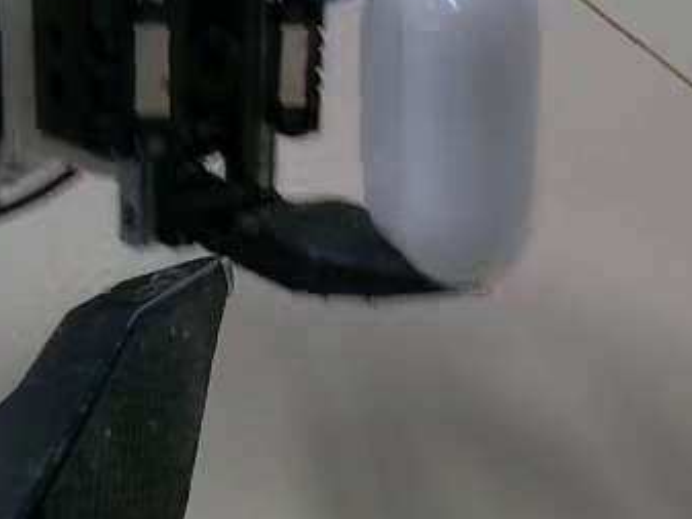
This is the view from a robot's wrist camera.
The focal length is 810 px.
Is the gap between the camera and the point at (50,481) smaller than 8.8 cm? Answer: yes
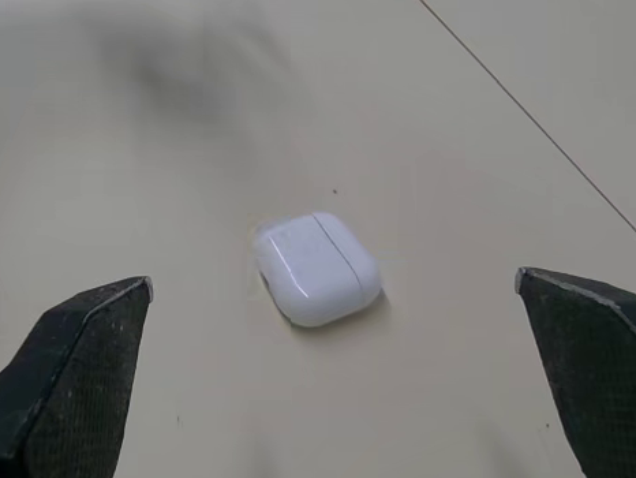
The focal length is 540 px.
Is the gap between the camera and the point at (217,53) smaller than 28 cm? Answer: no
